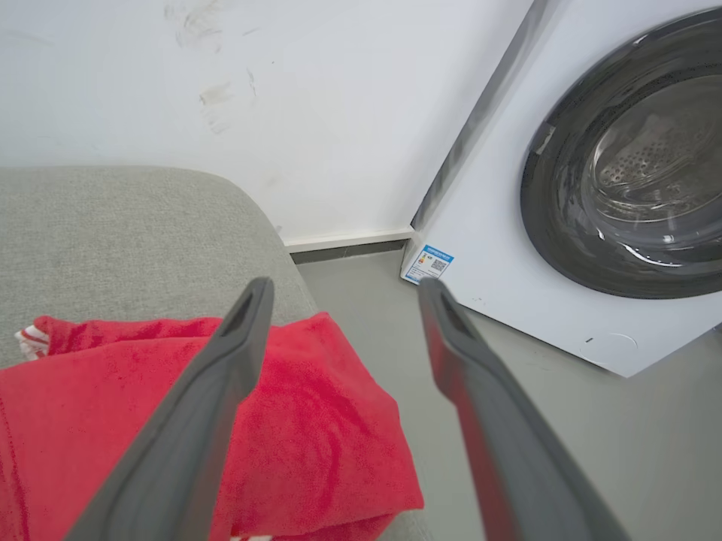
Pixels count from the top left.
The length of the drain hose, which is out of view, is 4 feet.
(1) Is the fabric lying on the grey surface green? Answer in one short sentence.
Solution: No, the fabric is red.
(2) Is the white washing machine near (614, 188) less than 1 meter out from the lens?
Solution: Yes
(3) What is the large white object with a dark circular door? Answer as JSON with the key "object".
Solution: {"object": "washing machine"}
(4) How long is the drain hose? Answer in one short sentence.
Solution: The drain hose is 4 feet long.
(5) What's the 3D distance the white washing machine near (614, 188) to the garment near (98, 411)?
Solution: I'd say 0.714 meters.
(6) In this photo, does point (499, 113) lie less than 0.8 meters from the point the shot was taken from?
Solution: Yes
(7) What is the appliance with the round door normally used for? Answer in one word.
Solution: Washing
